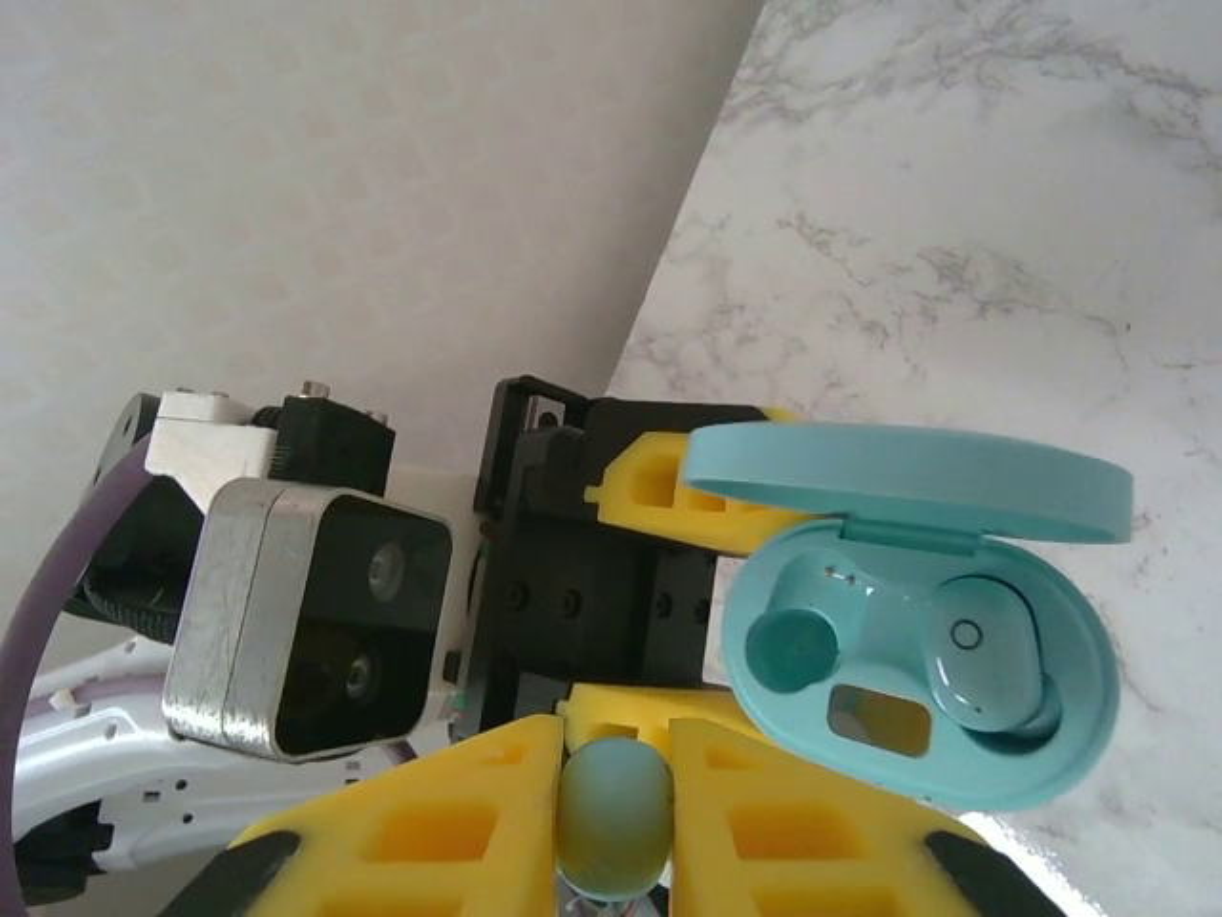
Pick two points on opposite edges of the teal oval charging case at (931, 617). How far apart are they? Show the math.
Real span ≈ 5.6 cm
Edges: (726, 603), (1103, 630)
Apparent span = √((1103 − 726)² + (630 − 603)²) = 378 px
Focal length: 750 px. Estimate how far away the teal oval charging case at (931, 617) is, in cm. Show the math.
Distance from the camera = focal length × real span ÷ apparent span = 750 × 5.6 ÷ 378 = 11.1 cm
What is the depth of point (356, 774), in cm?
43.7
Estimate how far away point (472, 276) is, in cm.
68.3
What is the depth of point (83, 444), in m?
0.58
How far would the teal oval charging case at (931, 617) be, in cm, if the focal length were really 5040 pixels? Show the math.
Distance from the camera = focal length × real span ÷ apparent span = 5040 × 5.6 ÷ 378 = 74.7 cm
